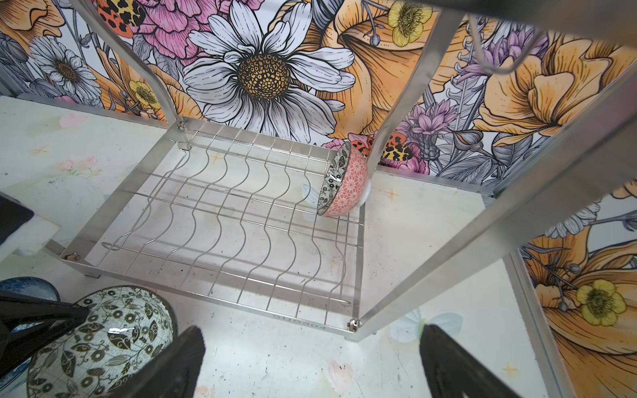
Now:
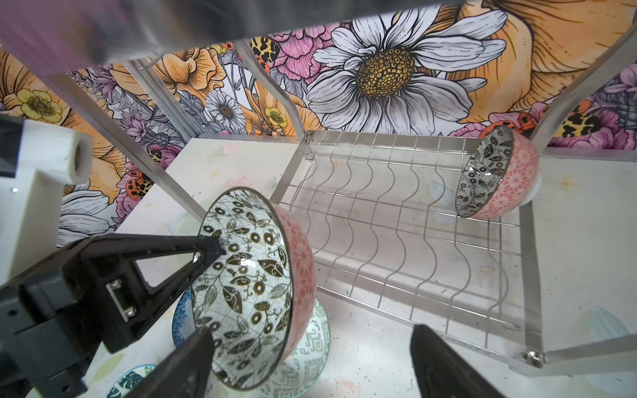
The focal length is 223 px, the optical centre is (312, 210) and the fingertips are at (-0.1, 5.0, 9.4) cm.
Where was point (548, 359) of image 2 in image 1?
[361, 323]
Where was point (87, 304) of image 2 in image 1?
out of view
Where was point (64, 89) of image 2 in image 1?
out of view
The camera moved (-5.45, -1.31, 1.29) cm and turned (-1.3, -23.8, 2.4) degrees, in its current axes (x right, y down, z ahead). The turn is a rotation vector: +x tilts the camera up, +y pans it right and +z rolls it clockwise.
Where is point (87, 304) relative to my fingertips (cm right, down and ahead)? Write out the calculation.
Match in image 1: out of view, so can't triangulate
Depth: about 13.3 cm
Right of the camera: about -13.5 cm
Down from the camera: about 5.2 cm
From the fingertips = (right, down, depth) - fingertips = (-13.5, 5.2, 13.3) - (-0.1, 5.0, 9.4) = (-13.4, 0.2, 3.9) cm
Would closing now pinch that exact spot? no
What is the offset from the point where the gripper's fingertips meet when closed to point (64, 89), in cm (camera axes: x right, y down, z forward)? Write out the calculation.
Match in image 1: out of view, so can't triangulate
Depth: about 15.6 cm
Right of the camera: about -17.3 cm
Down from the camera: about -8.0 cm
From the fingertips = (right, down, depth) - fingertips = (-17.3, -8.0, 15.6) - (-0.1, 5.0, 9.4) = (-17.2, -13.0, 6.2) cm
Would closing now pinch that exact spot? no
